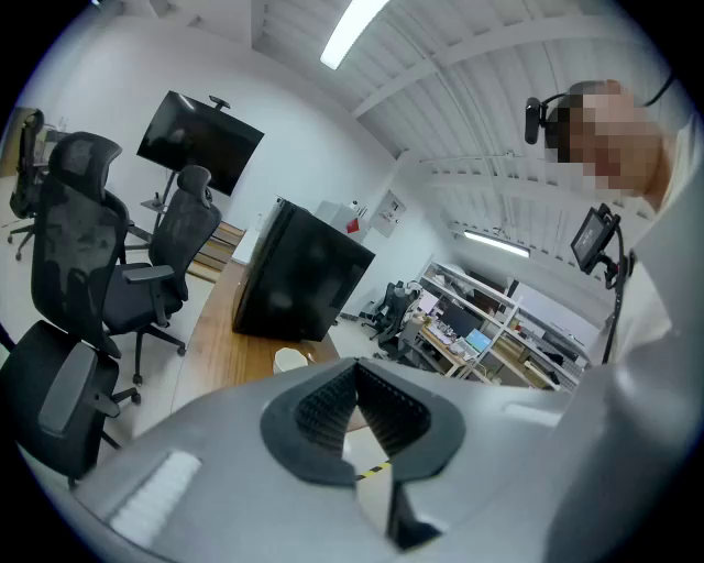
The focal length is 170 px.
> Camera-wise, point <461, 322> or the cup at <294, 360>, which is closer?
The cup at <294, 360> is closest.
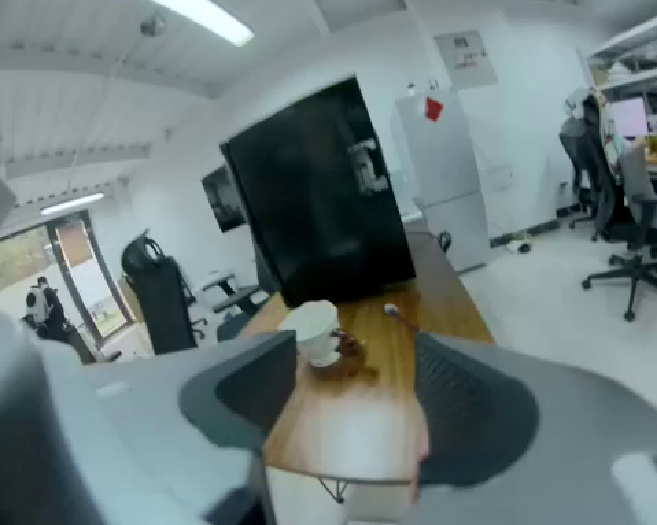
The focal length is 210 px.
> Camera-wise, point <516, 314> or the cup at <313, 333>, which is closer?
The cup at <313, 333> is closest.
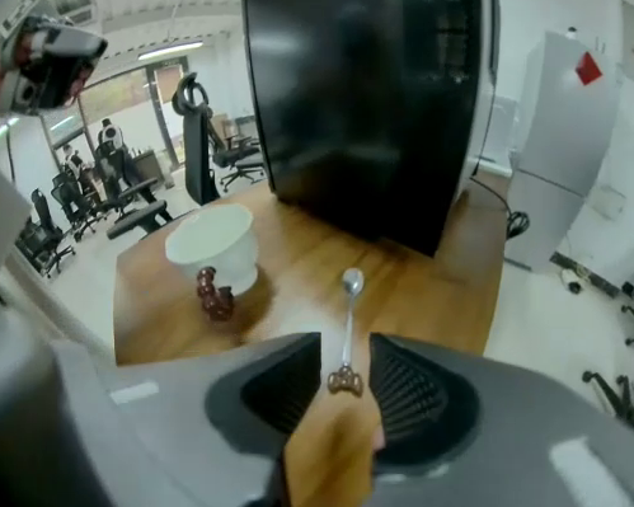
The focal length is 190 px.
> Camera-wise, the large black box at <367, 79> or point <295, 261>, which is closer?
The large black box at <367, 79> is closest.
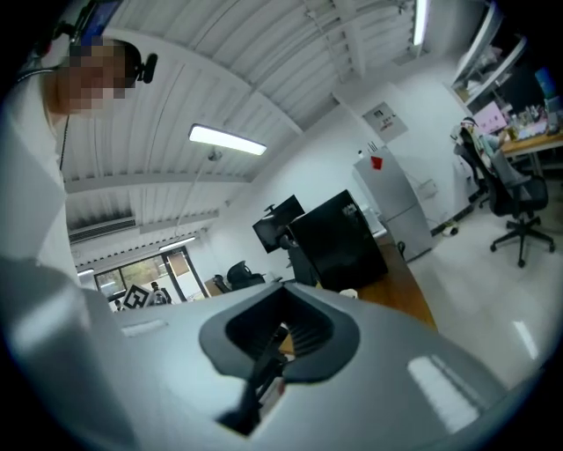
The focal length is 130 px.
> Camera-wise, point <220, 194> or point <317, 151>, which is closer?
Point <317, 151> is closest.
